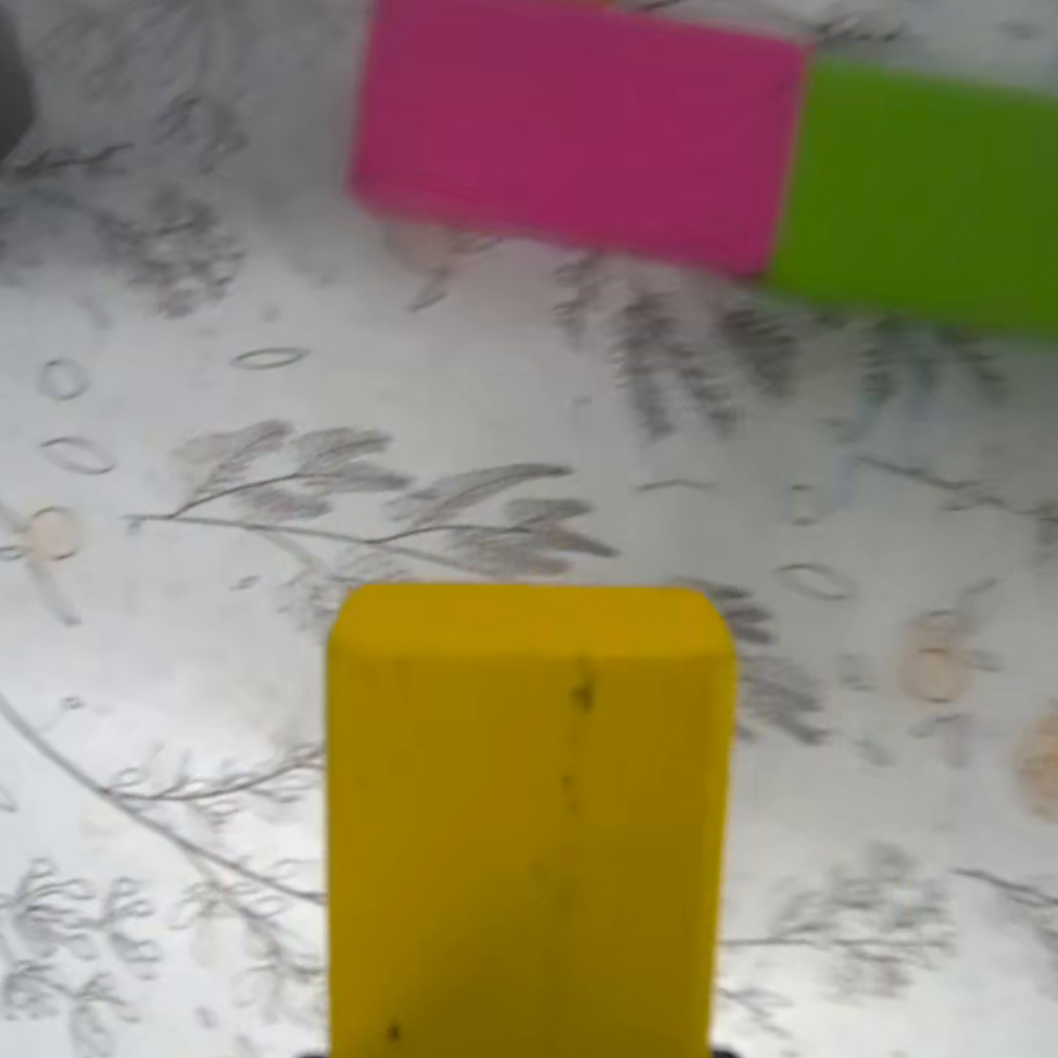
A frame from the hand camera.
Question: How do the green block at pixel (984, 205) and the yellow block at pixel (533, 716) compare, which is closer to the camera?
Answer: yellow block

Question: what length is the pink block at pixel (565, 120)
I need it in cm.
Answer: 5.9

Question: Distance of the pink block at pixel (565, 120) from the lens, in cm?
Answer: 14.5

